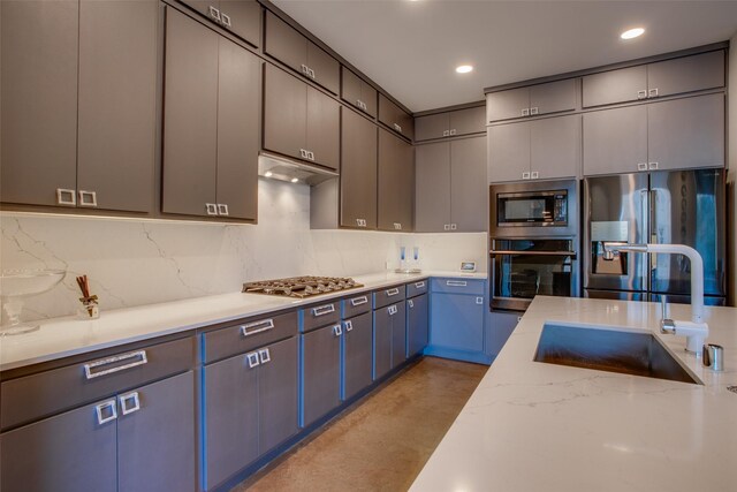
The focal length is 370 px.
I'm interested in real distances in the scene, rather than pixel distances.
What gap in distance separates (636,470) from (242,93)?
7.71 feet

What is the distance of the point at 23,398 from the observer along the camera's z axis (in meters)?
1.15

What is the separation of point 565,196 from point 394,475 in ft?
8.80

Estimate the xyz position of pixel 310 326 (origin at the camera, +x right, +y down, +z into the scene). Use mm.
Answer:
(-363, 504, 2316)

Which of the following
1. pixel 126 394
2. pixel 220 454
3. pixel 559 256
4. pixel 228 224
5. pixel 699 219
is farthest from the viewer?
pixel 559 256

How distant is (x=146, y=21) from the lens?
1723mm

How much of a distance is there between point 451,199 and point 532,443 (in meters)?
3.68

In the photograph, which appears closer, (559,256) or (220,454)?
(220,454)

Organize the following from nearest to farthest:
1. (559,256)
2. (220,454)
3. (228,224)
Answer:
(220,454)
(228,224)
(559,256)

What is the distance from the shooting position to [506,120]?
3.61 metres

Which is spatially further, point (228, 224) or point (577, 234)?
point (577, 234)

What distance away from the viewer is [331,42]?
9.30 ft

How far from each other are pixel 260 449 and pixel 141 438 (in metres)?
0.70

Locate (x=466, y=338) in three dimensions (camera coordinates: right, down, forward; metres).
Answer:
(1.02, 0.95, 3.82)

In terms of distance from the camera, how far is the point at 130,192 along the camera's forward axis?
1.68 metres

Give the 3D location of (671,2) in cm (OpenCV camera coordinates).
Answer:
(193, -154, 235)

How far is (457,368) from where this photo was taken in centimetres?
375

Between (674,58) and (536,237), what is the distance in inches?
69.0

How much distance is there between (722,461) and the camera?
0.65 meters

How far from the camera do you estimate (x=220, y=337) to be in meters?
1.75

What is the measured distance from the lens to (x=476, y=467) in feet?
2.07

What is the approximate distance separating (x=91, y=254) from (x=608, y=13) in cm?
341
